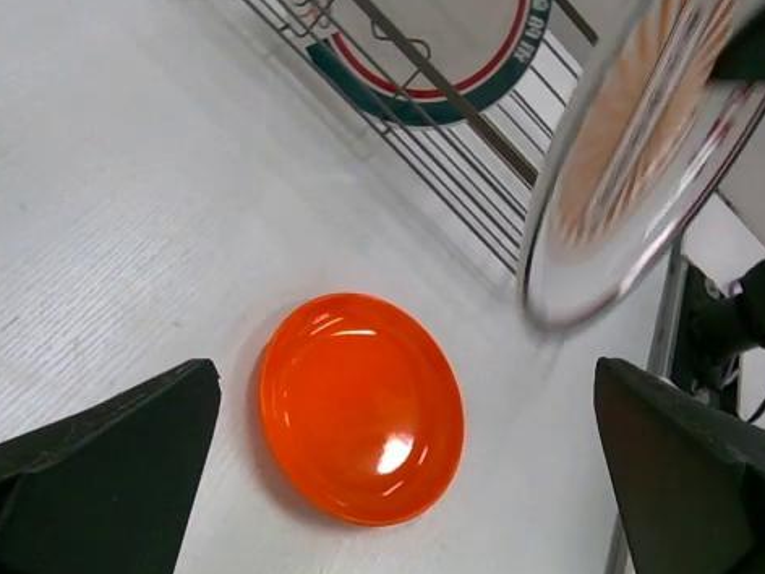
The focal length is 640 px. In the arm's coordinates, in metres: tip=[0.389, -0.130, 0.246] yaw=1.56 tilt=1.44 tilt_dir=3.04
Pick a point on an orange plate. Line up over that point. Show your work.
Orange plate: pixel (362, 414)
Going straight down, the gripper lands at: (151, 529)
Gap right in the picture ≈ 0.114 m
Gap up in the picture ≈ 0.082 m
Picture right, in the arm's axes = (cos(yaw), sin(yaw)) = (cos(1.56), sin(1.56)) = (0.011, 1.000)
Picture up, in the arm's axes = (-sin(yaw), cos(yaw)) = (-1.000, 0.011)
Move = gap right × picture right + gap up × picture up = 0.114 × (0.011, 1.000) + 0.082 × (-1.000, 0.011) = (-0.081, 0.115) m
Goal = tip + move = (0.389, -0.130) + (-0.081, 0.115) = (0.308, -0.015) m
Length of the move = √((-0.081)² + 0.115²) = 0.141 m
Lined up already (within 0.02 m)? 0.141 ≥ 0.02, so no
